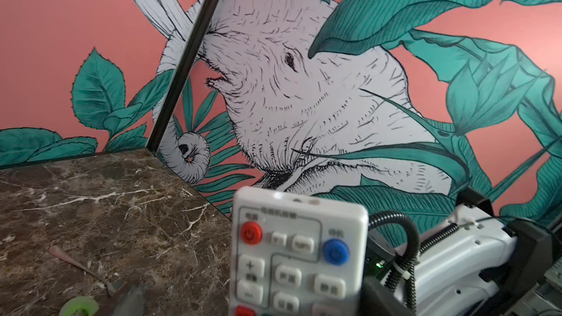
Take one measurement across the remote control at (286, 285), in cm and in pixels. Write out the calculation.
Real size ≈ 4.6 cm
Endpoints: (229, 283), (360, 288)
Size in the image = √((360 - 229)² + (288 - 283)²) = 131 px
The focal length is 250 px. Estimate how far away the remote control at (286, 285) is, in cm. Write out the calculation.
Distance = focal length × real size / size in the image = 250 × 4.6 / 131 = 8.8 cm
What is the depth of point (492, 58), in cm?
55.1
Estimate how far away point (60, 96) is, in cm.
59.3
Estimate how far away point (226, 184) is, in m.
0.856
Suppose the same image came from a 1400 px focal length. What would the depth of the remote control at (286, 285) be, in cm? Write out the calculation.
Distance = focal length × real size / size in the image = 1400 × 4.6 / 131 = 49.2 cm
